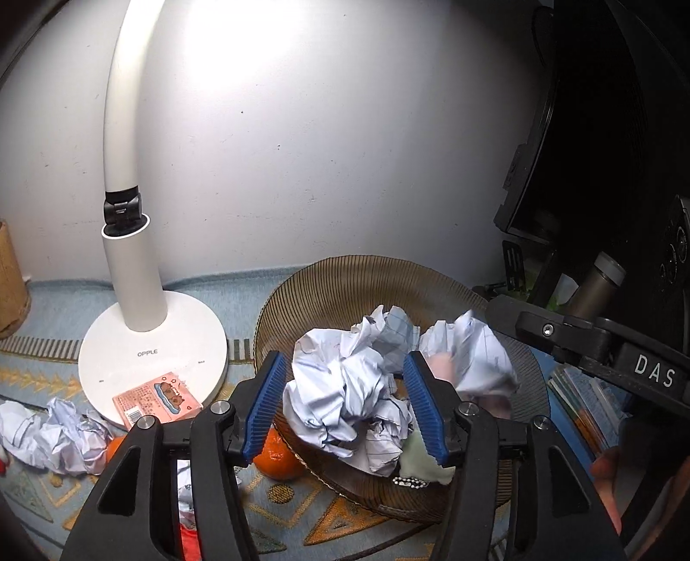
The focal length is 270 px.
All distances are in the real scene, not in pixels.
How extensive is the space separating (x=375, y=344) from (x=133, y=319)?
8.94 inches

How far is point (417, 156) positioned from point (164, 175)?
27.3 centimetres

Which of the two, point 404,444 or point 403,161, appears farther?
point 403,161

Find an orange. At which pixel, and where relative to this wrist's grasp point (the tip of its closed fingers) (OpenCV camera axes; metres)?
(276,457), offset (-0.043, 0.075, 0.013)

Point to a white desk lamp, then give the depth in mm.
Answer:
(151, 358), 180 mm

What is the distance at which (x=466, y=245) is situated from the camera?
0.390m

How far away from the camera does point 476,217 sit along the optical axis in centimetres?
36.0

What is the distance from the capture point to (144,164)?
0.179 m

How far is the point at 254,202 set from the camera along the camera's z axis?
0.250 m

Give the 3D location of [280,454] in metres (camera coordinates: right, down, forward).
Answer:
(-0.040, 0.108, 0.145)

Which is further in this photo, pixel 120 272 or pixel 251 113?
pixel 251 113

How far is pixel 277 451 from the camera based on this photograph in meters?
0.146

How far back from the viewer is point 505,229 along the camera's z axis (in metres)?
0.241

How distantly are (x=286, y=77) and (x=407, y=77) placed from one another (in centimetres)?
12.5

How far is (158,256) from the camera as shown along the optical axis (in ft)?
0.792

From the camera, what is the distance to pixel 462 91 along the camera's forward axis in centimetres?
22.7

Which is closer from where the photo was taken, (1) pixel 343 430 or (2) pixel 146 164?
(1) pixel 343 430

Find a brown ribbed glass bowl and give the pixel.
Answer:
(345, 281)

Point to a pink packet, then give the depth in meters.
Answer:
(158, 398), 0.136 meters

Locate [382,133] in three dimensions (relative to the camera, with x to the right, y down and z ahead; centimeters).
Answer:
(4.3, -16.3, 24.4)

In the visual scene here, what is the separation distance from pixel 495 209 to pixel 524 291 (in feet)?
0.495
